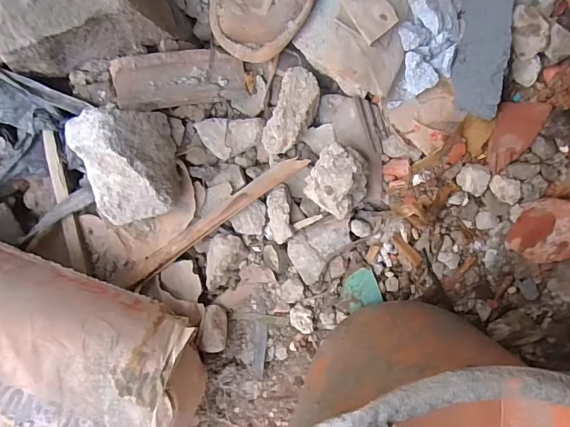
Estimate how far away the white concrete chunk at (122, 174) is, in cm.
43.1
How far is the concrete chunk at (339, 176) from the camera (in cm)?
43.3
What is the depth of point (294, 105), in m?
0.447
